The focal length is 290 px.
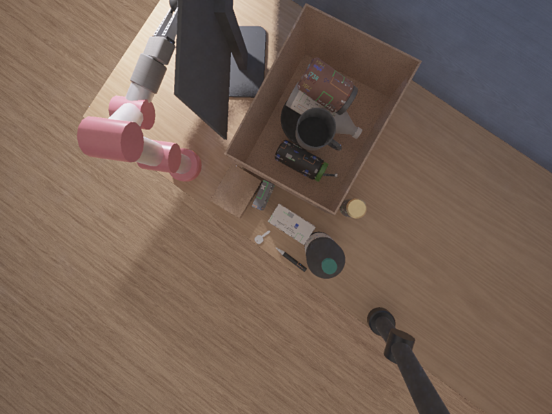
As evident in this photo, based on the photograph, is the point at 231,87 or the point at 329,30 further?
the point at 231,87

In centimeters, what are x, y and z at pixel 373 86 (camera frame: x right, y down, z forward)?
(29.0, -35.8, 86.7)

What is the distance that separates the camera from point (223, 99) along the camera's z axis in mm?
750

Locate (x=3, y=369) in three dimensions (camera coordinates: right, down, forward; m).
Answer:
(-1.785, 1.063, 1.909)

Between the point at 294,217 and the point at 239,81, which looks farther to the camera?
the point at 239,81

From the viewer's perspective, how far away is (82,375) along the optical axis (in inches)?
73.49

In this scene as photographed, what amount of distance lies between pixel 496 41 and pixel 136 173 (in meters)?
1.82

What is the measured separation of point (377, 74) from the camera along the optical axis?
0.80m

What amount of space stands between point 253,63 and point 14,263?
2080 mm

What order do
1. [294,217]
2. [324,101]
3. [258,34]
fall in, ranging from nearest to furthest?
[324,101]
[294,217]
[258,34]

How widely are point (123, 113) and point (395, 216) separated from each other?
2.524 feet

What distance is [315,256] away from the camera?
0.64 meters

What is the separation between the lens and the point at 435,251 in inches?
34.34

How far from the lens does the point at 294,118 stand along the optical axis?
0.90m

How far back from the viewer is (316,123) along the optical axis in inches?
30.77

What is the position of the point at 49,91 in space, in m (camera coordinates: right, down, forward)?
(-1.459, -0.744, 1.879)

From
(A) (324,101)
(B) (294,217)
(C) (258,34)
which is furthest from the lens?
(C) (258,34)

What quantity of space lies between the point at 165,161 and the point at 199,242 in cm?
116.1

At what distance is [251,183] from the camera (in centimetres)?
88.1

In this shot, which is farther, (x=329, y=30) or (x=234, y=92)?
(x=234, y=92)

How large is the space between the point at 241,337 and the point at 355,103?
4.918ft

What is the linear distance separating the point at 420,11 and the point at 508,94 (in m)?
0.30

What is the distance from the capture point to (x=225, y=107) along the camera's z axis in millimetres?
774
